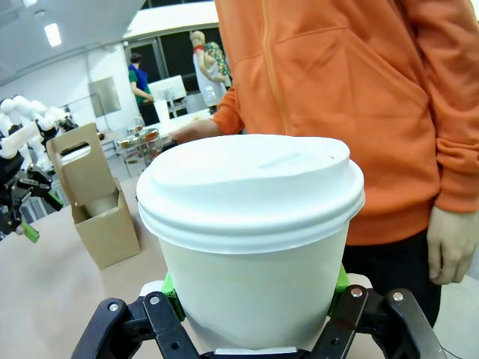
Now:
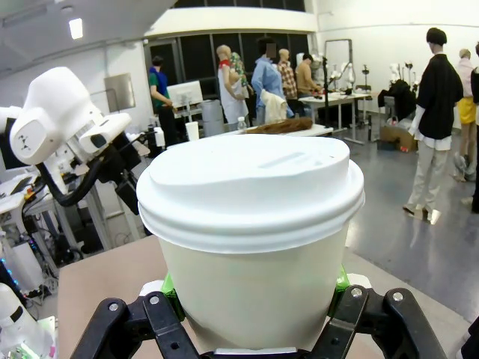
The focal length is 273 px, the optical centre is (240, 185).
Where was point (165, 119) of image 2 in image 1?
[149, 116]
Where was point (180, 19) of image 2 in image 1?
[158, 17]
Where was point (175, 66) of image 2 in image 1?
[157, 65]
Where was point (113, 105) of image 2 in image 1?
[98, 109]
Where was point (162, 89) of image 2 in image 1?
[142, 85]
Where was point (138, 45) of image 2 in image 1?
[118, 48]
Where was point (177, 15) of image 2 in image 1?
[153, 13]
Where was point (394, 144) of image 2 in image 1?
hidden
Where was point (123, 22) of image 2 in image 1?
[99, 25]
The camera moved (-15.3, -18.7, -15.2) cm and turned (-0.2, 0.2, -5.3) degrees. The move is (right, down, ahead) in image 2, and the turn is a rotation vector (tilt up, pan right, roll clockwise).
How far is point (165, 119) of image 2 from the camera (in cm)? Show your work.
Match in image 1: (149, 116)
Lens distortion: too large to triangulate
Depth by eye ≈ 402.9 cm
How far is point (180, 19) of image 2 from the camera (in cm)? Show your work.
Match in image 1: (158, 17)
Lens distortion: too large to triangulate
Depth by eye ≈ 546.7 cm
